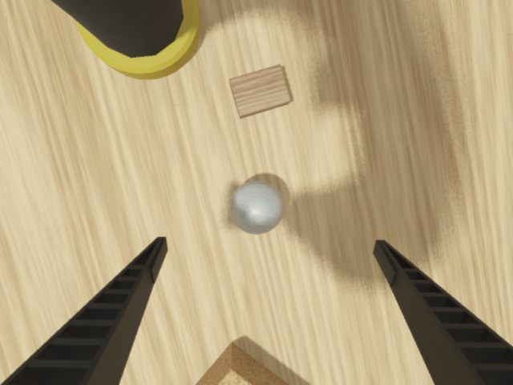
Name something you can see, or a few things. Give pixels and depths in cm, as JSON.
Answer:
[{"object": "ball", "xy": [256, 207], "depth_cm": 21.3}, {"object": "block", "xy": [259, 90], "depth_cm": 23.2}]

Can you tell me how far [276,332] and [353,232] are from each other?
11.5 cm

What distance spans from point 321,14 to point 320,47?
0.027m

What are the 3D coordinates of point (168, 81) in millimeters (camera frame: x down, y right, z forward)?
(-90, -72, 241)

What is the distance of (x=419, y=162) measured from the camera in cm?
26.3

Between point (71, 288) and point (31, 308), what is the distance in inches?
1.48

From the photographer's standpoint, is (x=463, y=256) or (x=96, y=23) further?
(x=463, y=256)

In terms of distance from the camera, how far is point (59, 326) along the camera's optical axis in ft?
0.836

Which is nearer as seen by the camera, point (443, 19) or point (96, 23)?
point (96, 23)

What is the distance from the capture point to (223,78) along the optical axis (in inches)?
9.62

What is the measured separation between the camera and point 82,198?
0.246 m

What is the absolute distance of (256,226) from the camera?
218 millimetres

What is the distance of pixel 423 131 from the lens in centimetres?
26.0

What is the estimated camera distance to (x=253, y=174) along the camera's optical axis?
0.254 metres

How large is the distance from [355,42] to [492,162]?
16.4cm

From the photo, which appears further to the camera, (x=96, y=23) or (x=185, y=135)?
(x=185, y=135)

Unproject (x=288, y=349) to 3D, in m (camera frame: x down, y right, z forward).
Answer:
(0.143, 0.029, 0.271)

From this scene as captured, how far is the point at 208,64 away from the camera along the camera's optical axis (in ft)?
0.795
